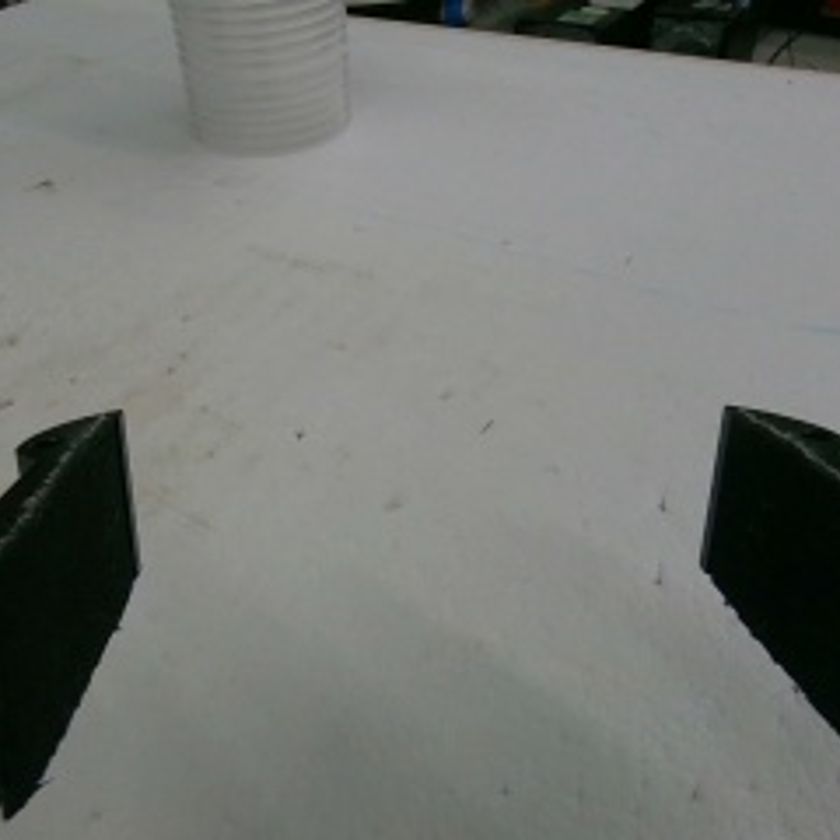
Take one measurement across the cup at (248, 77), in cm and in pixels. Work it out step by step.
Physical size ≈ 6.3 cm
Opposite edges: (187, 77), (344, 77)
Size in pixels = 344 − 187 = 157 px
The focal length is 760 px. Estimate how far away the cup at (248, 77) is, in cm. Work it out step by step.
Distance = focal length × physical size ÷ size in pixels = 760 × 6.3 ÷ 157 = 30.5 cm
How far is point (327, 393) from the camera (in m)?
0.193
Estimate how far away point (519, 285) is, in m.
0.224
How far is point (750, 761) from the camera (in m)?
0.117
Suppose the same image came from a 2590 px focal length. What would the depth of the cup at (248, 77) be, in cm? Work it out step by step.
Distance = focal length × physical size ÷ size in pixels = 2590 × 6.3 ÷ 157 = 103.9 cm
